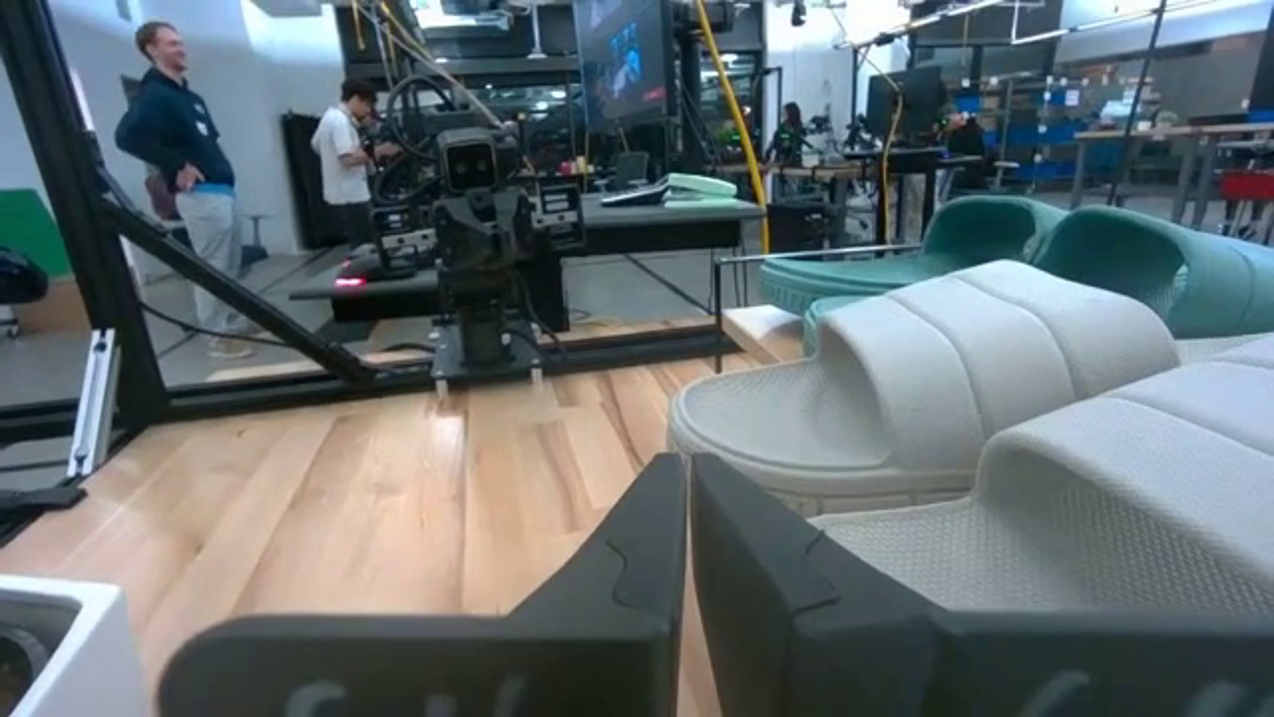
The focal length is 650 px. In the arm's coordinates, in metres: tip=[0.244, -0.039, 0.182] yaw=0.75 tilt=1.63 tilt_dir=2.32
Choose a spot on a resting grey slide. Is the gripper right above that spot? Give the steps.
Resting grey slide: at (1111, 516)
Where the gripper would land: below the image
Error right in the image ≈ 0.060 m
Error up in the image ≈ -0.015 m (measured parallel to the ground, though from here the point appears above the landing spot)
Image right, in the arm's axes = (cos(yaw), sin(yaw)) = (cos(0.75), sin(0.75)) = (0.732, 0.682)
Image up, in the arm's axes = (-sin(yaw), cos(yaw)) = (-0.682, 0.732)
Move = error right × image right + error up × image up = 0.060 × (0.732, 0.682) + (-0.015) × (-0.682, 0.732) = (0.054, 0.030) m
Target = tip + move = (0.244, -0.039) + (0.054, 0.030) = (0.298, -0.009) m
Distance to move = √(0.054² + 0.030²) = 0.062 m
Lined up (within 0.02 m)? 0.062 ≥ 0.02, so no
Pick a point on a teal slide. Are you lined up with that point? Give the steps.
Teal slide: at (984, 228)
Where the gripper would land: below the image
Error right in the image ≈ 0.200 m
Error up in the image ≈ 0.296 m
Image right, in the arm's axes = (cos(yaw), sin(yaw)) = (cos(0.75), sin(0.75)) = (0.732, 0.682)
Image up, in the arm's axes = (-sin(yaw), cos(yaw)) = (-0.682, 0.732)
Move = error right × image right + error up × image up = 0.200 × (0.732, 0.682) + 0.296 × (-0.682, 0.732) = (-0.055, 0.353) m
Target = tip + move = (0.244, -0.039) + (-0.055, 0.353) = (0.189, 0.314) m
Distance to move = √((-0.055)² + 0.353²) = 0.357 m
Lined up (within 0.02 m)? 0.357 ≥ 0.02, so no
